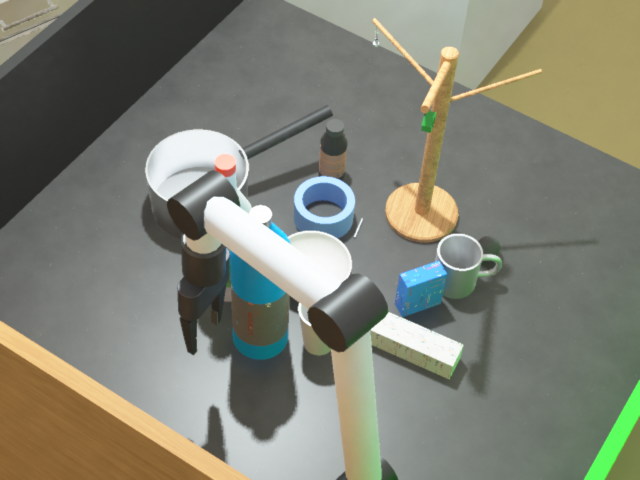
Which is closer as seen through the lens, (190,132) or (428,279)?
(428,279)

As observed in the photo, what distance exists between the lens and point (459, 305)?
74.20 inches

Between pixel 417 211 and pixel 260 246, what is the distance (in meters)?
0.686

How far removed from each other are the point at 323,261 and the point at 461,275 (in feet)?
0.772

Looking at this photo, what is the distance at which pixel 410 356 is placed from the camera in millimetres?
1803

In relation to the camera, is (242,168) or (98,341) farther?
(242,168)

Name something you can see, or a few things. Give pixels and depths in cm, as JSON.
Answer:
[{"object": "box", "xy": [420, 288], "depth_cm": 181.7}, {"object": "bottle", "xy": [333, 151], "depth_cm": 195.9}]

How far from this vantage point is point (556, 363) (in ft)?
5.989

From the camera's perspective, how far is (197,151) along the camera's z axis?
2004 millimetres

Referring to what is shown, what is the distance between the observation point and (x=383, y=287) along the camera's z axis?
6.234ft

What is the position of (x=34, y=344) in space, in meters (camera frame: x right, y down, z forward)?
(-0.292, 0.107, 1.182)

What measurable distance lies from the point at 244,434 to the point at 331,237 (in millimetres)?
371

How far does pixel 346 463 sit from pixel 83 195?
2.528ft

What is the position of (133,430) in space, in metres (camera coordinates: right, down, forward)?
(-0.183, 0.187, 1.134)

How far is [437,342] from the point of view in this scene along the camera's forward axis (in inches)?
70.53

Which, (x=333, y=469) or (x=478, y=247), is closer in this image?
(x=333, y=469)

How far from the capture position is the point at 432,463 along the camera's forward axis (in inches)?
67.39

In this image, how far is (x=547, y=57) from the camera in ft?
10.921
